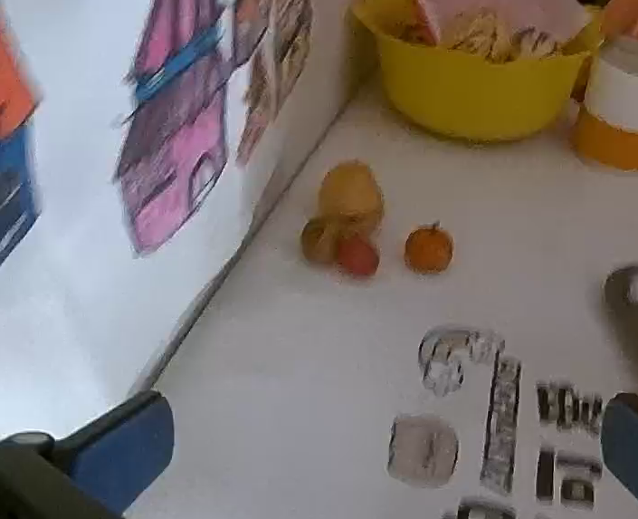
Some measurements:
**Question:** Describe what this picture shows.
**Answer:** A gripper reaches over a white surface with small fruit-like objects and a filled yellow bowl, beside a white wall with colourful building drawings.

**Question:** How much further from the lens than pixel (625, 424) is pixel (341, 23)? Use cm. Tell me briefly.
**Answer:** 39.7 centimeters.

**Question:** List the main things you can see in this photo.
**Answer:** Yellow bowl, fruit-like objects, wall drawings, white table, printed lettering, gripper fingers

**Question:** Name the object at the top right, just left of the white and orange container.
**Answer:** A yellow bowl

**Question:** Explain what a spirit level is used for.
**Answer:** A spirit level is used to check whether a surface is perfectly horizontal or vertical.

